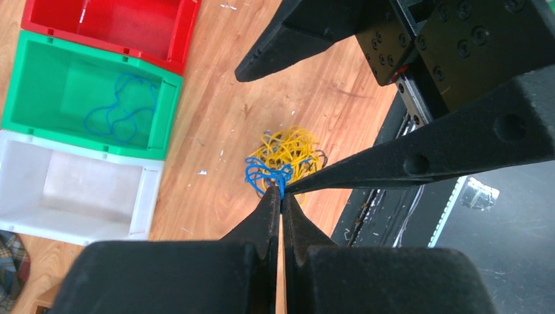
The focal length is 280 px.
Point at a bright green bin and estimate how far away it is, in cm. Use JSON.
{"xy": [66, 74], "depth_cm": 40.4}
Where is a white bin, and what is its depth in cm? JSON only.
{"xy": [80, 192], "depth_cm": 41.8}
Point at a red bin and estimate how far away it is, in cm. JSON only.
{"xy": [141, 29], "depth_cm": 41.3}
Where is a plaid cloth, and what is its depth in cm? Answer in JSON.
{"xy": [14, 256], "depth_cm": 40.7}
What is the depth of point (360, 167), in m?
0.118
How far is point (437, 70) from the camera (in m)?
0.115
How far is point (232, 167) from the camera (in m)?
0.437
